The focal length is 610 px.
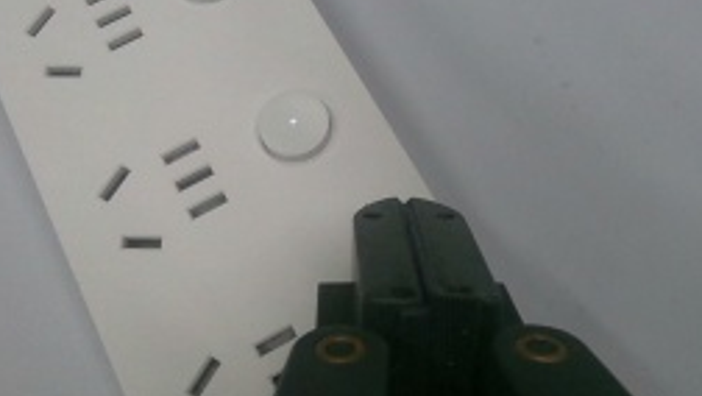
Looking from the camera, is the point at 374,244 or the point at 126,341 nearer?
the point at 374,244

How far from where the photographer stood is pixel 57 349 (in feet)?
0.456

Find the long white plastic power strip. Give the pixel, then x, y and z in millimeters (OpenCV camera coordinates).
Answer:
(123, 115), at (-46, -17, 122)

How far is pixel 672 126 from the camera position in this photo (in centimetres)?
15.4

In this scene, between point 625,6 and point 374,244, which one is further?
point 625,6

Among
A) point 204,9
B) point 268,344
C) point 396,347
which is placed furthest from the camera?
point 204,9

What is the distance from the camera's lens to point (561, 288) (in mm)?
142

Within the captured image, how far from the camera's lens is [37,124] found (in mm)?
122

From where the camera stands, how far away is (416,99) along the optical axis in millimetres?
156

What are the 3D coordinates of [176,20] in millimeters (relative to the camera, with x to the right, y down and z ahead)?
(-37, -37, 128)

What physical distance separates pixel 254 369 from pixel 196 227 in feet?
0.094

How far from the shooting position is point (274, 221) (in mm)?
114

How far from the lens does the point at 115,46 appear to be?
12.6 centimetres

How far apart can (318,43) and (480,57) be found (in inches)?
2.09

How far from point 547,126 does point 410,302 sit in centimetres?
9.6

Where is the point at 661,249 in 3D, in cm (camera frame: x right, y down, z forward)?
(7.4, 1.2, 14.5)

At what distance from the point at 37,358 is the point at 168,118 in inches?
2.63

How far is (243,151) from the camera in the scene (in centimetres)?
11.8
